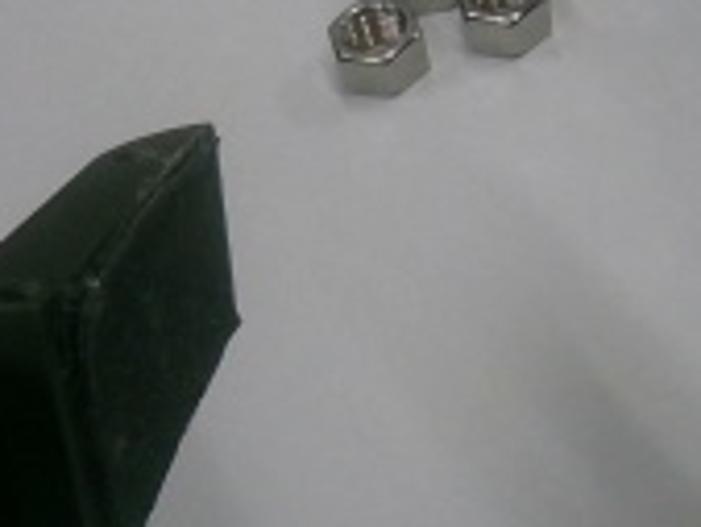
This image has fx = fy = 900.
please estimate depth for the spot at (640, 222)
A rough figure will do. about 178 millimetres
Depth estimate for the spot at (400, 284), please. A rough figure will do. about 184 millimetres
From this vantage point, how far off is the spot at (172, 317)? A rough figure will do. about 89 millimetres
How far is the spot at (545, 259) from where the picture was taken? A rough figure will do. about 179 millimetres
How far back from the lens is the spot at (39, 392)? A rough figure will do. about 73 millimetres
Let me check the distance from the spot at (640, 222) to the spot at (39, 392). A rough figure will do. about 135 millimetres
Which is nearer to the camera, would you say: the spot at (441, 441) or the spot at (134, 39)? the spot at (441, 441)
